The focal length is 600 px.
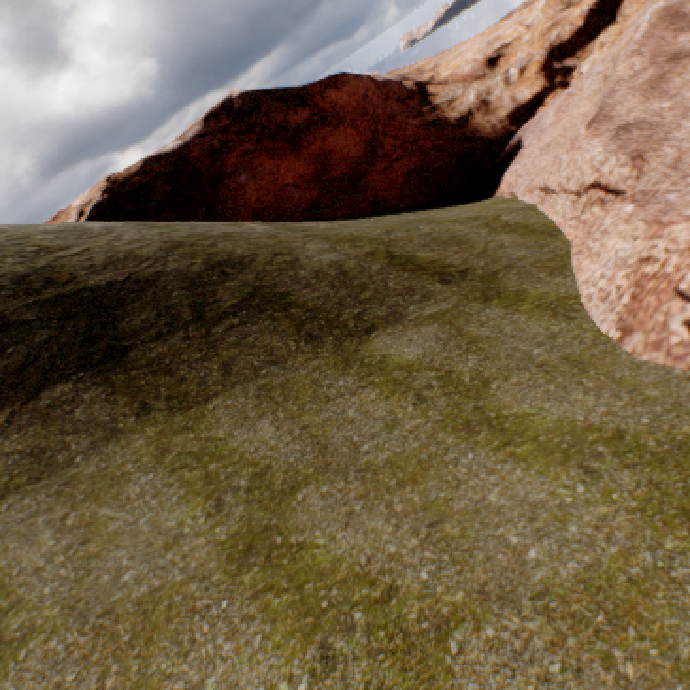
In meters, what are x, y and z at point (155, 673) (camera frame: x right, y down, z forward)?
(-1.68, 2.87, 5.72)

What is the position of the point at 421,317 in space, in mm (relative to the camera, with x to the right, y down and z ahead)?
(1438, -575, 11439)

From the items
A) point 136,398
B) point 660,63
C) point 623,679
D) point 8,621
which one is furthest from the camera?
point 660,63

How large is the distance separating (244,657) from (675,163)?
11.3m

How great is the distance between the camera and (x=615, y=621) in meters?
4.68

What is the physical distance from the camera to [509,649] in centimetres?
476

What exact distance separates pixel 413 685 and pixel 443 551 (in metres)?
1.46

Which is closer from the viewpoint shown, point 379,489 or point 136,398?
point 379,489

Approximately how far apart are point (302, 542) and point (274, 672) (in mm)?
1644

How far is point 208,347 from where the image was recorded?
37.0 feet

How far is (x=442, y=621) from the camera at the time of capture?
525 cm

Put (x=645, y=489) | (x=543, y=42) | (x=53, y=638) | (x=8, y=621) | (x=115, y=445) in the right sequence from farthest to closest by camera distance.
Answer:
(x=543, y=42) > (x=115, y=445) > (x=8, y=621) > (x=53, y=638) > (x=645, y=489)

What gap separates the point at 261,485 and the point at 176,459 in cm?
168

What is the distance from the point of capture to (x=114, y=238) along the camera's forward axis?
1565 centimetres

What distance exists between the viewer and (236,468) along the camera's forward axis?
28.0 feet

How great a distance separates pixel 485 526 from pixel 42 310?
9943 mm

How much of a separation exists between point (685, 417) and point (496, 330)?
391cm

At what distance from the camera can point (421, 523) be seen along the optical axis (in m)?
6.59

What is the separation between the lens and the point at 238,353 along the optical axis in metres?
11.1

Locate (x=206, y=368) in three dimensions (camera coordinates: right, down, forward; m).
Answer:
(-2.47, 0.36, 10.83)

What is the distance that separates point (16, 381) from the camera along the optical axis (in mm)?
10928

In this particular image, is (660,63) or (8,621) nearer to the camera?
(8,621)
